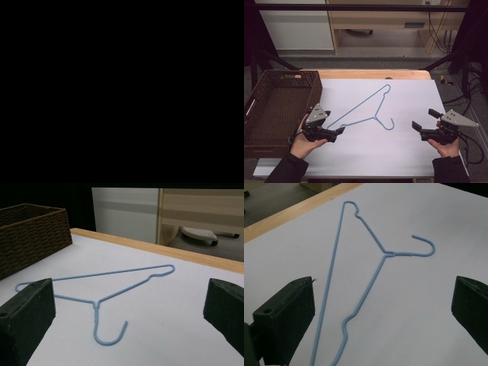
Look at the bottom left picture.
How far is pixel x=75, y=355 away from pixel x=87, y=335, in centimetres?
approx. 3.6 centimetres
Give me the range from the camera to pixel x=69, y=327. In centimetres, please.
approx. 28.8 centimetres
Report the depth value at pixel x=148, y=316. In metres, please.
approx. 0.299 metres
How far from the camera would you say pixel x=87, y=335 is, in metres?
approx. 0.271 metres
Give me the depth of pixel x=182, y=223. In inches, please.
approx. 56.5 inches
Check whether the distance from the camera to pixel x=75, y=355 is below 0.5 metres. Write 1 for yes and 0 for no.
1
